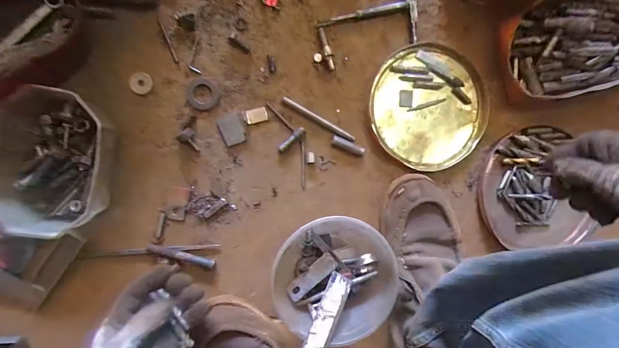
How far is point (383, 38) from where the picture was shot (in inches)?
16.99

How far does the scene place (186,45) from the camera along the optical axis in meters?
0.412

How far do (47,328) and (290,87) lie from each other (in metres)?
0.567

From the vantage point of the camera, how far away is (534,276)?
8.03 inches

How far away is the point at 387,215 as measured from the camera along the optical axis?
42.6cm

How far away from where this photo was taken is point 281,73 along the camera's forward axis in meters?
0.435

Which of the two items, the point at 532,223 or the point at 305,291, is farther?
the point at 532,223

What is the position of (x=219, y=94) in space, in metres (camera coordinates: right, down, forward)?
(-0.129, -0.115, 0.428)

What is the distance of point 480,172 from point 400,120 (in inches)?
6.07

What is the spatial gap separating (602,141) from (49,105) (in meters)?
0.676

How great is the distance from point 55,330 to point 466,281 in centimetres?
65.2

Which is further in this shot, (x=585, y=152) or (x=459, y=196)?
(x=459, y=196)

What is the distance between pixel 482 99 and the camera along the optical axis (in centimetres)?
45.3

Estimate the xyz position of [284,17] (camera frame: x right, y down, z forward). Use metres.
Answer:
(-0.035, -0.223, 0.422)

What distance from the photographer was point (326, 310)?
0.393m

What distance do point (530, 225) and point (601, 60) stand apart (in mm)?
273

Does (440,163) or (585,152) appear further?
(440,163)

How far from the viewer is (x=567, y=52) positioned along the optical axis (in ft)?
1.411

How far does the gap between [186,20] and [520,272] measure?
0.470m

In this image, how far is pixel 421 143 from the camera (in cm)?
45.8

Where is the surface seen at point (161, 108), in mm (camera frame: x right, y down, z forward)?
(-211, -93, 425)
